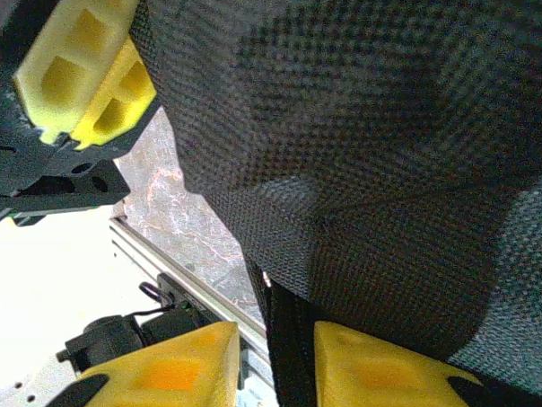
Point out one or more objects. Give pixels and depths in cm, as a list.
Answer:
- black strap (290,352): 8.9 cm

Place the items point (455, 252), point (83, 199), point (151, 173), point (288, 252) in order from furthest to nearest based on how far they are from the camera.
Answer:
point (151, 173)
point (83, 199)
point (288, 252)
point (455, 252)

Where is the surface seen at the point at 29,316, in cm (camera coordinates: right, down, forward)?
(-42.2, 19.8, 61.1)

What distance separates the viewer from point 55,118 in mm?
82

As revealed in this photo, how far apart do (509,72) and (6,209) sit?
126mm

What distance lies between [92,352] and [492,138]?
0.41m

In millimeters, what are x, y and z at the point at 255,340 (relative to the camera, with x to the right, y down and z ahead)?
(-16, 143, 367)

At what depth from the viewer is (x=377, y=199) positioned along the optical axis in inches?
2.48

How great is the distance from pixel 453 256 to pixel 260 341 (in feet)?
1.08

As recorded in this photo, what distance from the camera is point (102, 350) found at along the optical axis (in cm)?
36.1

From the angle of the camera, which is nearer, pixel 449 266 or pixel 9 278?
pixel 449 266

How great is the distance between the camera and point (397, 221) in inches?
2.53

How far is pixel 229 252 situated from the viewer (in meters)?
0.36

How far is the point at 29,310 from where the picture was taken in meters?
0.61

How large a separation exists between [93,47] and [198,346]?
67 millimetres

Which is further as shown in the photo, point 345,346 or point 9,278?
point 9,278

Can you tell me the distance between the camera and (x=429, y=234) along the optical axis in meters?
0.06

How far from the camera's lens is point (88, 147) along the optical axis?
100 mm
